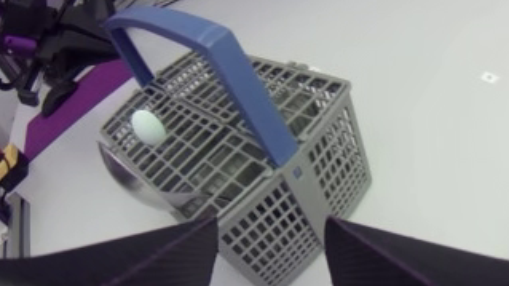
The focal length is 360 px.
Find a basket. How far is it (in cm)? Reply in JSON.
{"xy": [260, 166], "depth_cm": 23.0}
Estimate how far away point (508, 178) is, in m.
0.272
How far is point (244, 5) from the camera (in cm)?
77.3
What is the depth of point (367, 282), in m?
0.093
